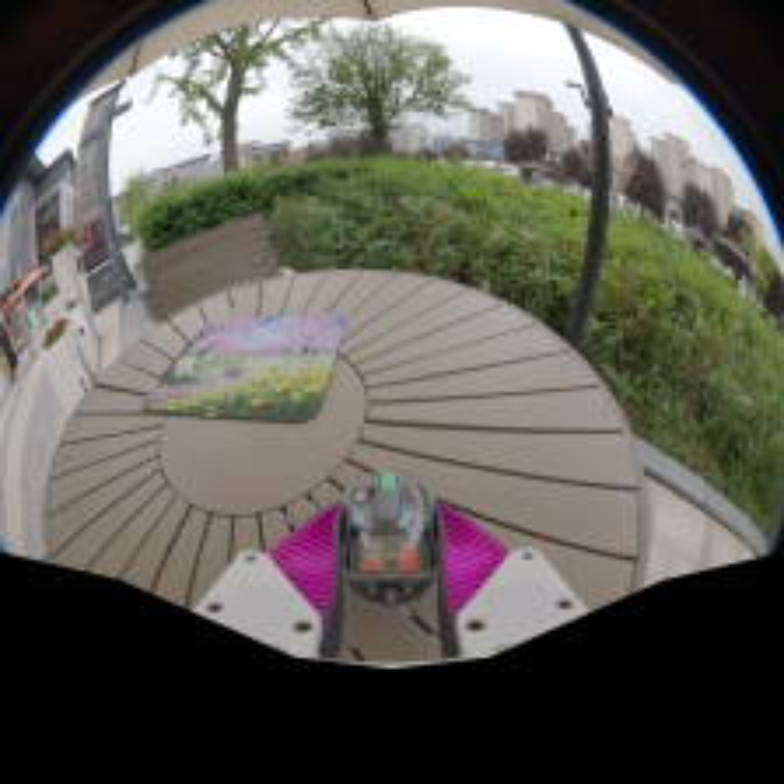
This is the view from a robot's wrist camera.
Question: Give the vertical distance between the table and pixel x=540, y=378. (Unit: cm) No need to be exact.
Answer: 0

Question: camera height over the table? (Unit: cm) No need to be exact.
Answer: 22

